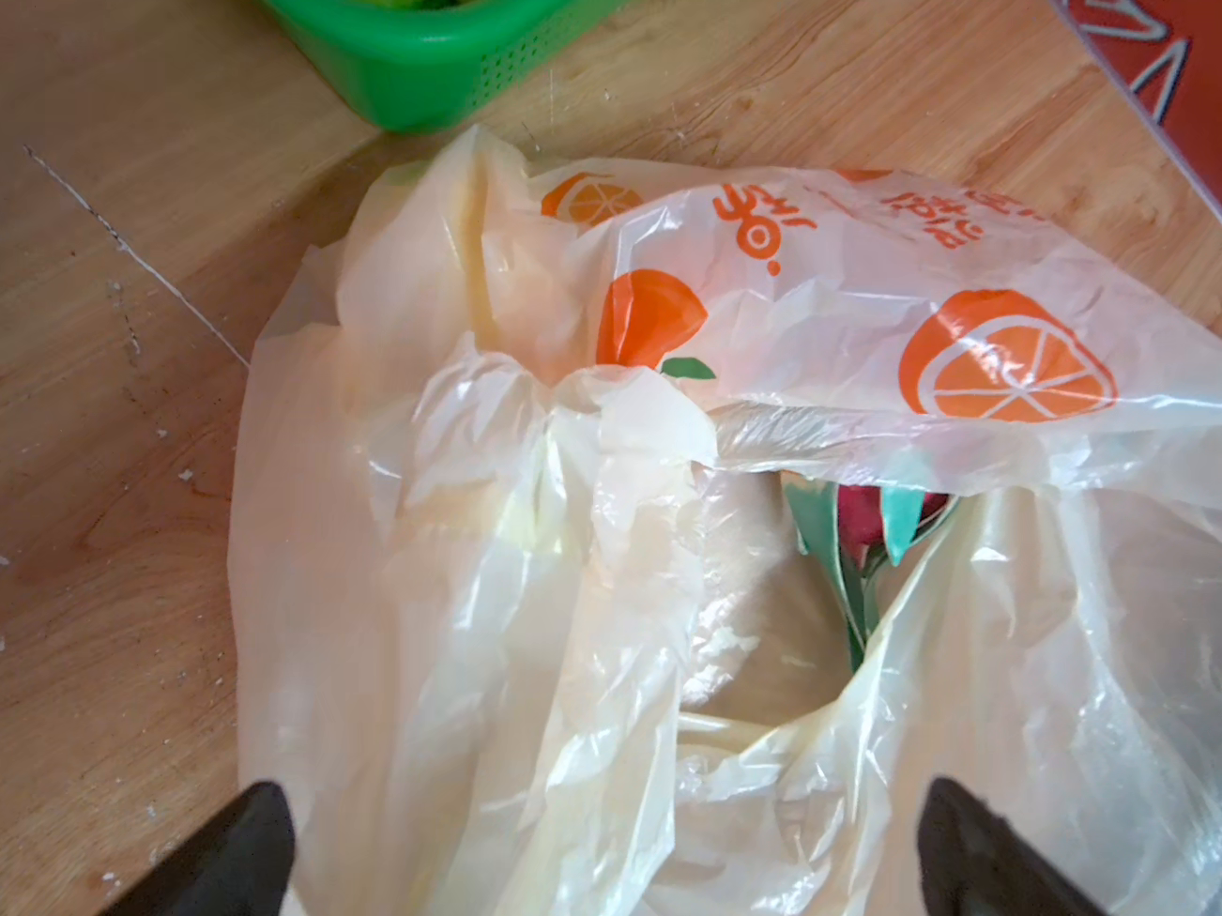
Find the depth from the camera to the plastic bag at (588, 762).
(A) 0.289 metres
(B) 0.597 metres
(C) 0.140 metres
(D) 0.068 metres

C

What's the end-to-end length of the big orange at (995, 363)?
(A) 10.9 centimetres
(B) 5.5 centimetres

B

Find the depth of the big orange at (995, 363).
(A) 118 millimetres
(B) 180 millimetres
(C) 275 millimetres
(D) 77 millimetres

B

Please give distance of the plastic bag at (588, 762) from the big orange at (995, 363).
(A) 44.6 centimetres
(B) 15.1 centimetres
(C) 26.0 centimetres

B

